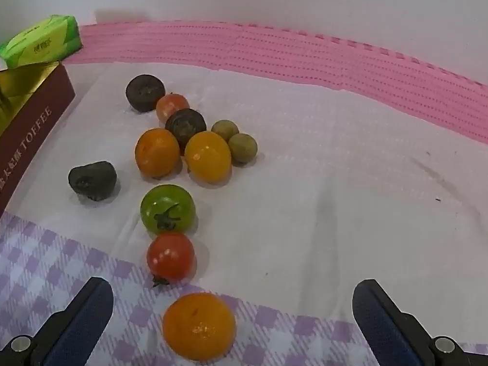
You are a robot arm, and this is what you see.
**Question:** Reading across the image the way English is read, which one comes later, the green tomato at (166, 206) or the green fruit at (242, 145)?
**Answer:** The green fruit

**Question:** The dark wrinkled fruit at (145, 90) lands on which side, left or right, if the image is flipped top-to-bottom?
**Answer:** Left

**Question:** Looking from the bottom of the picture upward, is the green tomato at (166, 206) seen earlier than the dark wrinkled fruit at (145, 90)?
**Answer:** Yes

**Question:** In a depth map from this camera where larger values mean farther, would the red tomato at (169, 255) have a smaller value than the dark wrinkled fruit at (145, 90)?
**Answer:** Yes

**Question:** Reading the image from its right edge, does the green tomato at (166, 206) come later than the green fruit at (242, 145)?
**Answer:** Yes

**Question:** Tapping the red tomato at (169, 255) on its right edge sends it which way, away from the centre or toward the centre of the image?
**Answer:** Away from the centre

